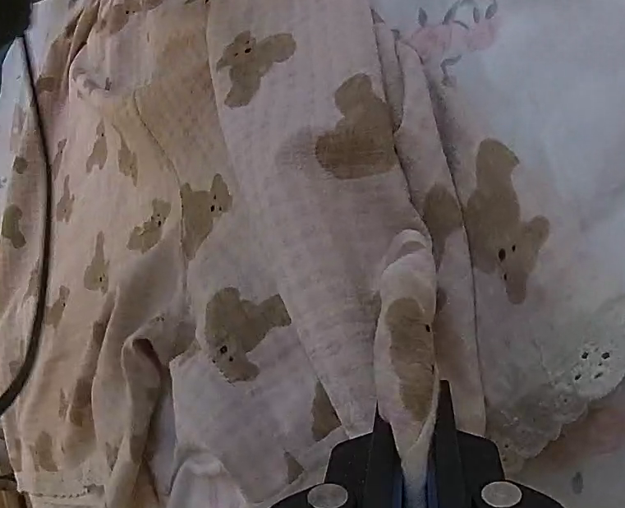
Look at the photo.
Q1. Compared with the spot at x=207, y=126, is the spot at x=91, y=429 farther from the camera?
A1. yes

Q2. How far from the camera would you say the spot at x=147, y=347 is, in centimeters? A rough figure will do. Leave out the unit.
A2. 24

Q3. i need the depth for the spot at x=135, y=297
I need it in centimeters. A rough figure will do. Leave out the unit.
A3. 25

